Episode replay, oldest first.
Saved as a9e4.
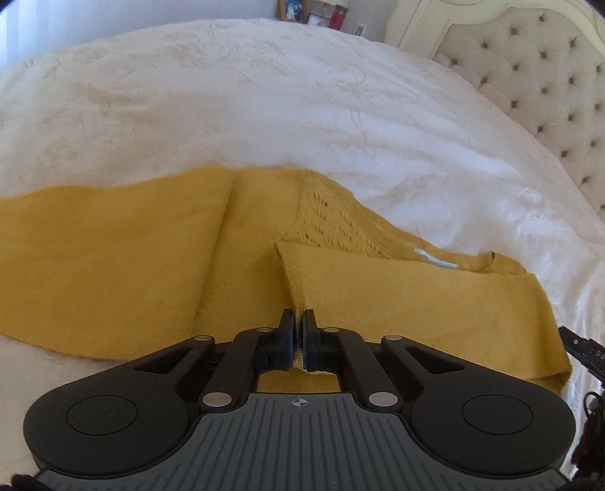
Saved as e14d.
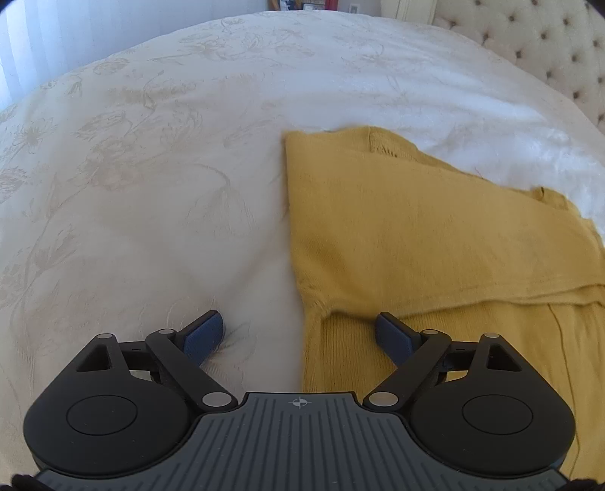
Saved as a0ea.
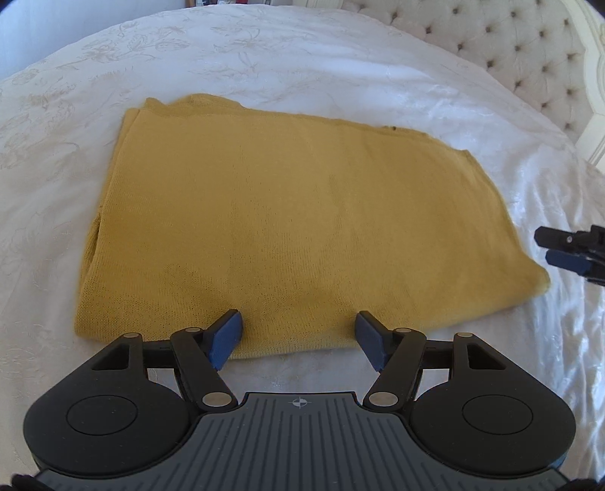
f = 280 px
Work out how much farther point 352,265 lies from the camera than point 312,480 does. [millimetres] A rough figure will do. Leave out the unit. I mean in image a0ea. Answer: 150
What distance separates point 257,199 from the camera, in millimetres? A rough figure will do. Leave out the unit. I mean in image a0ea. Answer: 205
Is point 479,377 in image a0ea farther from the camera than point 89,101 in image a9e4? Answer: No.
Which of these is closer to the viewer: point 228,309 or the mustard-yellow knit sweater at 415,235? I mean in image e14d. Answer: point 228,309
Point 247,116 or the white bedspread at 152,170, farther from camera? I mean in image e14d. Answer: point 247,116
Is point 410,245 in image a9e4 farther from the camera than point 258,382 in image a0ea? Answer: Yes.
